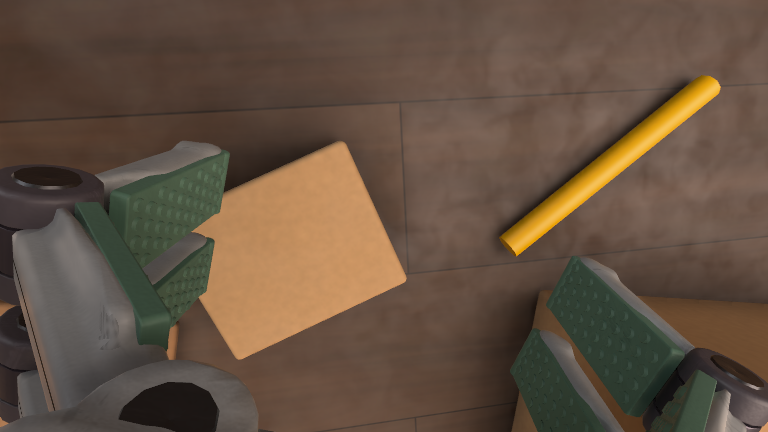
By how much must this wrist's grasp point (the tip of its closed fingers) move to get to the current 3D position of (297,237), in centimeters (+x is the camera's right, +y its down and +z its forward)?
(-4.8, -0.7, 8.2)

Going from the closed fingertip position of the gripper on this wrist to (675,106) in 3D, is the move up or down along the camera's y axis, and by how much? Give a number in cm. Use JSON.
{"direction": "up", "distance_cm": 9.4}

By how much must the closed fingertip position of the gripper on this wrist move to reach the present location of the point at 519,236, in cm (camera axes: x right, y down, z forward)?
(9.4, -0.5, 13.6)

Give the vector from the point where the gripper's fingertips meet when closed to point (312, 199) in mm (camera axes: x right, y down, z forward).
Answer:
(-39, -28, 79)

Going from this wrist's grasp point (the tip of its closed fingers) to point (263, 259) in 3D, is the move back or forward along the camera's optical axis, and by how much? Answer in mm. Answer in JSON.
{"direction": "forward", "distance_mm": 82}

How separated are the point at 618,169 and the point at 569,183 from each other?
0.033 m

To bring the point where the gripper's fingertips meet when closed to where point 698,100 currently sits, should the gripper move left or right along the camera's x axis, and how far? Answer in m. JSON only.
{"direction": "right", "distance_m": 0.215}

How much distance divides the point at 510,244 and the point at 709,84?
17.4 cm

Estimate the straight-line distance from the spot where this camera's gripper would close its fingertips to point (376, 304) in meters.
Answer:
0.156

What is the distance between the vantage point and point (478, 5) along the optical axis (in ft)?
0.807

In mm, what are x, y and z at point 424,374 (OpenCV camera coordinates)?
(31, 123, 294)

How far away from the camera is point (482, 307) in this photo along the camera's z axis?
11.39 inches

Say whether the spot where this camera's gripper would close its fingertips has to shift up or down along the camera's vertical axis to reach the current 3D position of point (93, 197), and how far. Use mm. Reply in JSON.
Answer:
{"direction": "up", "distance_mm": 22}

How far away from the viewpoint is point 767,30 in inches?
10.86

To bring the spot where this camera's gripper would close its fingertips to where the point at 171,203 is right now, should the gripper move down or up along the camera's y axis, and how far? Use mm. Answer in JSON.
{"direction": "up", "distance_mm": 22}

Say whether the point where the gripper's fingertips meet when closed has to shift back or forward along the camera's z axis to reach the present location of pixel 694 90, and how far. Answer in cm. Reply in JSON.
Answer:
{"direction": "forward", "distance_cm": 13.4}

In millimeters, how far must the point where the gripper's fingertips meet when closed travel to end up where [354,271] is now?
92

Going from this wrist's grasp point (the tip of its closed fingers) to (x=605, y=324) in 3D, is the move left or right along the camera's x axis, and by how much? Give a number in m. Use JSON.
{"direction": "right", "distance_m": 0.059}

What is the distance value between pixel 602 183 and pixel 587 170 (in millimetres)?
13

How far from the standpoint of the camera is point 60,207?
0.062 metres
